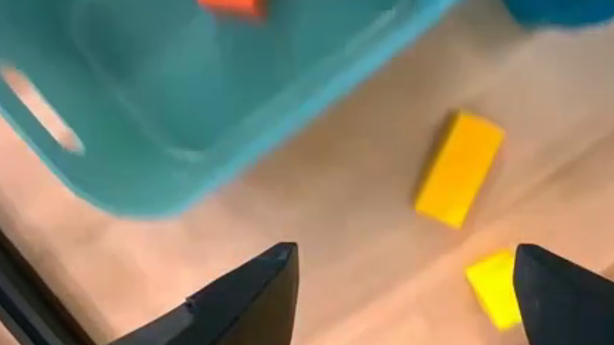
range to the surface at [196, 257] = 11 in
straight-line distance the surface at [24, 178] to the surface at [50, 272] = 2 in
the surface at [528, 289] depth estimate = 4 in
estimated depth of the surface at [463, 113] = 10 in
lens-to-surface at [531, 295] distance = 4 in
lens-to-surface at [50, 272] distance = 12 in
